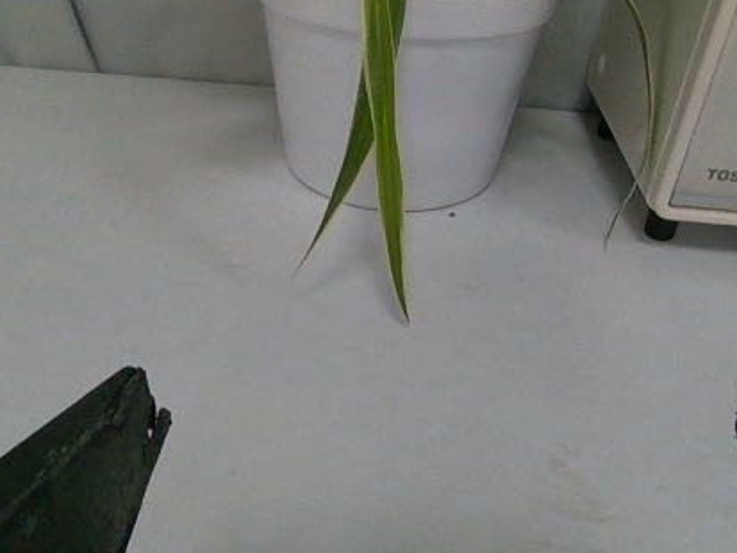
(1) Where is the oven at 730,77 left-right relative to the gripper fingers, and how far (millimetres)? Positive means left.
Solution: -159
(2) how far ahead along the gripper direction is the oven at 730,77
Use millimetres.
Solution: 250
